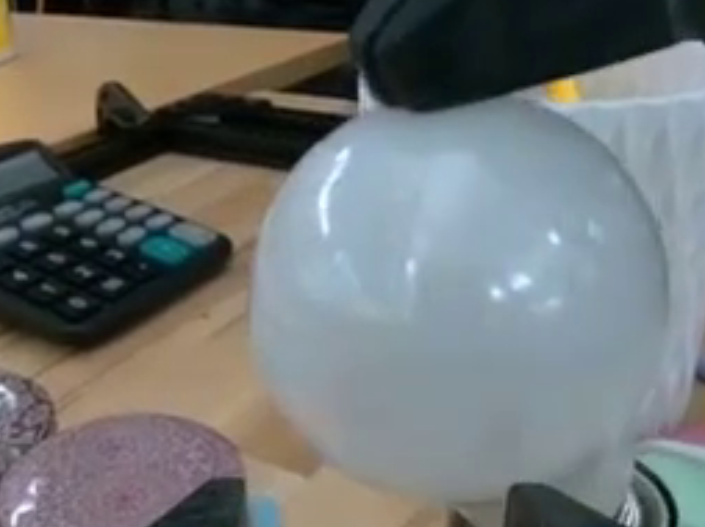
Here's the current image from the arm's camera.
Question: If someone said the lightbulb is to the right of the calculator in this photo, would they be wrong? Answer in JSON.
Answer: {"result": "no"}

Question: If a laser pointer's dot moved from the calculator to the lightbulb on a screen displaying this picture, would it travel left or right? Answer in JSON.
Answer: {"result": "right"}

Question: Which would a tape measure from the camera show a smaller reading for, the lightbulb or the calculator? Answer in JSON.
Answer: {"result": "the lightbulb"}

